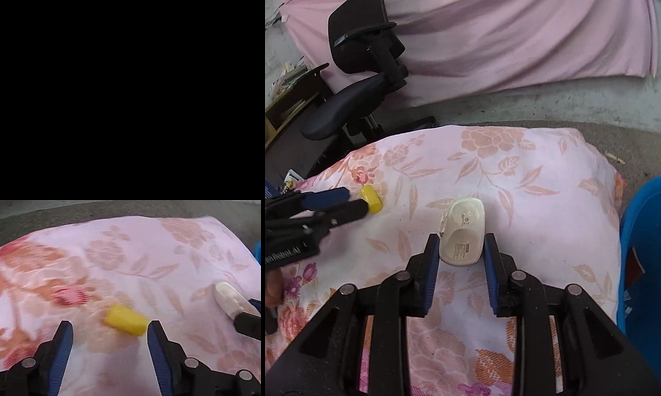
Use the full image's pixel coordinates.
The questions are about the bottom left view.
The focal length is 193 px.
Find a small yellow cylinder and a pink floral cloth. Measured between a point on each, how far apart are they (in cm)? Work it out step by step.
Small yellow cylinder: at (126, 320), depth ≈ 13.0 cm
Pink floral cloth: at (7, 285), depth ≈ 13.2 cm
Offset across the image ≈ 9.2 cm
Depth offset = 13.2 − 13.0 = 0.2 cm
Total distance = √(offset across the image² + depth offset²) = √(9.2² + 0.2²) = 9.2 cm
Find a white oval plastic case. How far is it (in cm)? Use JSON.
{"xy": [231, 298], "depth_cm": 15.2}
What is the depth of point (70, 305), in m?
0.135
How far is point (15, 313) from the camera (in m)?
0.121
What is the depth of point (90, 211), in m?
1.009
